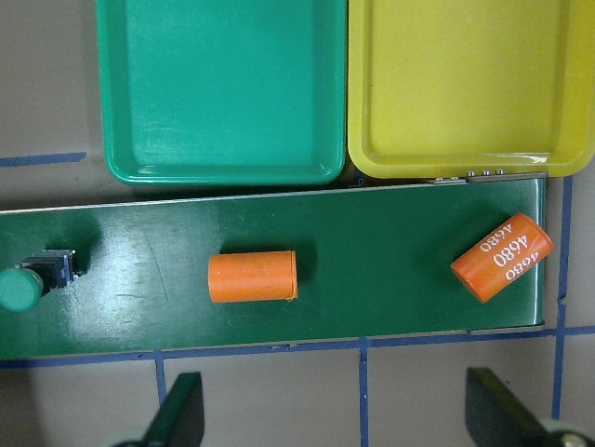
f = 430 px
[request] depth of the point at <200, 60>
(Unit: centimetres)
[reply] 45.8 cm.
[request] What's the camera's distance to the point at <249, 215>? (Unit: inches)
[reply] 16.6 in.
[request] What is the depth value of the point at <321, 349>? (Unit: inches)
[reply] 20.2 in.
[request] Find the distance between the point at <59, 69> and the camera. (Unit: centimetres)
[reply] 46.1 cm.
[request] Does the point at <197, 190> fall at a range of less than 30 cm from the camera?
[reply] No.
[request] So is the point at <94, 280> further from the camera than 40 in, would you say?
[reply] No.
